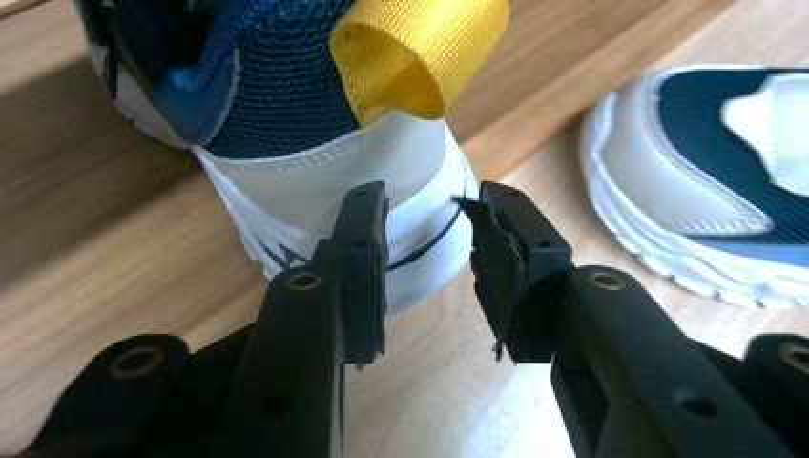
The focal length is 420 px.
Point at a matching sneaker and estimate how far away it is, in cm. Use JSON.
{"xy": [695, 138], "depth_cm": 13.7}
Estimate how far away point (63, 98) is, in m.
0.18
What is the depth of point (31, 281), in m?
0.15
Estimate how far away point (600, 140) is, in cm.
15.2
